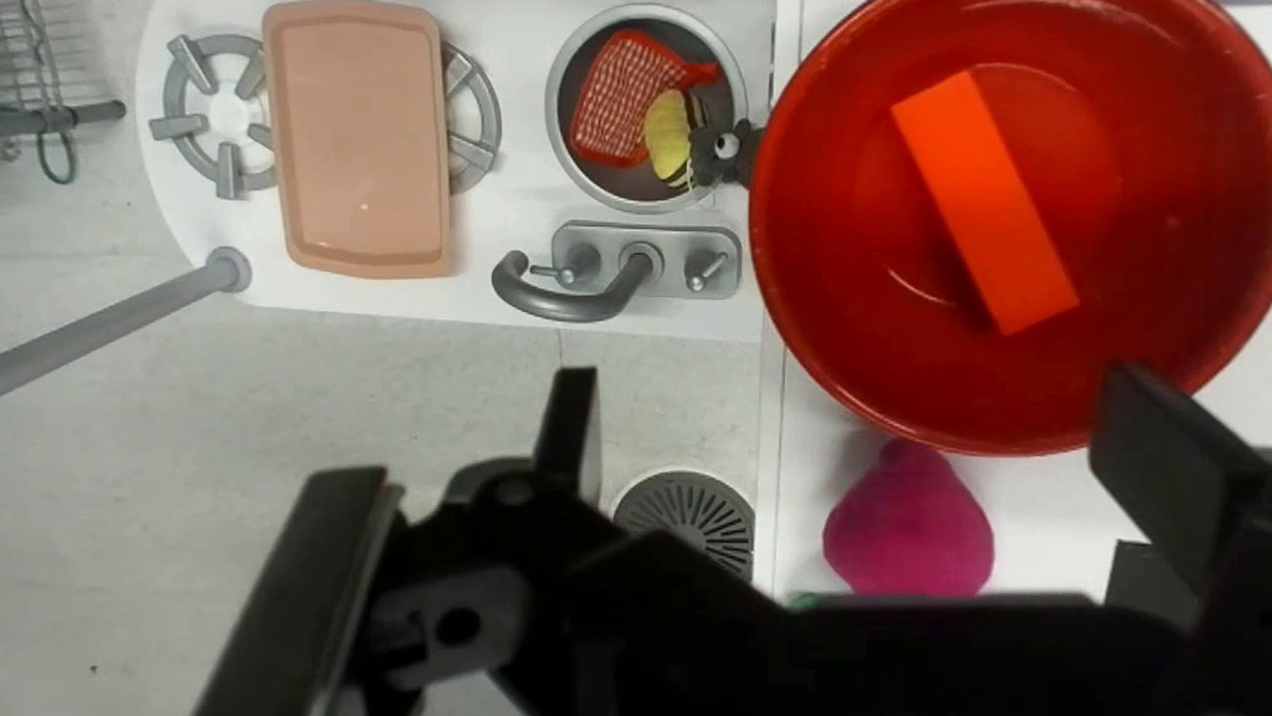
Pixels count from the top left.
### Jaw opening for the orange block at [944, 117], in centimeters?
~2.8 cm

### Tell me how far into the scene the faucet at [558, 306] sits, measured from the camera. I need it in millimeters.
~611 mm

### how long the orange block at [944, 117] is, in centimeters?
~8.9 cm

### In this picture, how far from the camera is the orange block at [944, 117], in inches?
~12.0 in

